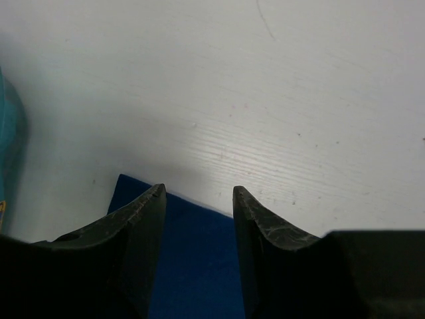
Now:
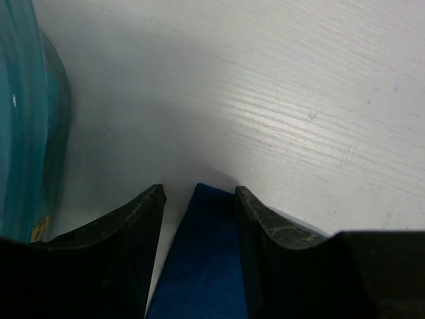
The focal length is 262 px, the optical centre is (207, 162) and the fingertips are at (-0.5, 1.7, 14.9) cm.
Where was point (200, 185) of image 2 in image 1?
[122, 176]
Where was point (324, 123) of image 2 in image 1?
[202, 131]
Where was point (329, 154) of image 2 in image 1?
[209, 151]
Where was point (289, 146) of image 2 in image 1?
[180, 147]
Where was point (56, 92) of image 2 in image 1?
[14, 114]
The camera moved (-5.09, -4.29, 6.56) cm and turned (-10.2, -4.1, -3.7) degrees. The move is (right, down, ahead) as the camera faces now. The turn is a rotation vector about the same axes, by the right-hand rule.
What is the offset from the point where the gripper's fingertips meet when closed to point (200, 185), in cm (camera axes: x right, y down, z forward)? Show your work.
In image 1: (122, 176)
Lens distortion: small
Without the rotation = (122, 176) rotated by (10.2, 4.1, 3.7) degrees = (143, 125)
Shift in y = 125 − 185 = -60 px
Pixels from centre = 125 − 162 = -37 px
Depth = (focal length × move down − pixels from centre × move ahead) ÷ shift = (262 × (-4.29) − (-37) × 6.56) ÷ (-60) = (-1123.98 − (-242.72)) ÷ (-60) = -881.26 ÷ (-60) = 14.7 cm
Right of the camera = (x − centre x) × depth ÷ focal length = (200 − 207) × 14.7 ÷ 262 = -0.4 cm
Down from the camera = (y − centre y) × depth ÷ focal length = (185 − 162) × 14.7 ÷ 262 = 1.3 cm
From the fingertips = (right, down, depth) − fingertips = (-0.4, 1.3, 14.7) − (-0.5, 1.7, 14.9) = (0.1, -0.4, -0.2) cm
Between the fingers? yes
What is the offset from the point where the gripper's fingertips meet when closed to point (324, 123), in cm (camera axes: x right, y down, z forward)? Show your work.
In image 1: (202, 131)
Lens distortion: small
Without the rotation = (202, 131) rotated by (10.2, 4.1, 3.7) degrees = (225, 82)
Shift in x = 225 − 324 = -99 px
Pixels from centre = 225 − 207 = 18 px
Depth = (focal length × move right − pixels from centre × move ahead) ÷ shift = (262 × (-5.09) − 18 × 6.56) ÷ (-99) = (-1333.58 − 118.08) ÷ (-99) = -1451.66 ÷ (-99) = 14.7 cm
Right of the camera = (x − centre x) × depth ÷ focal length = (324 − 207) × 14.7 ÷ 262 = 6.6 cm
Down from the camera = (y − centre y) × depth ÷ focal length = (123 − 162) × 14.7 ÷ 262 = -2.2 cm
From the fingertips = (right, down, depth) − fingertips = (6.6, -2.2, 14.7) − (-0.5, 1.7, 14.9) = (7.1, -3.9, -0.2) cm
Between the fingers? no
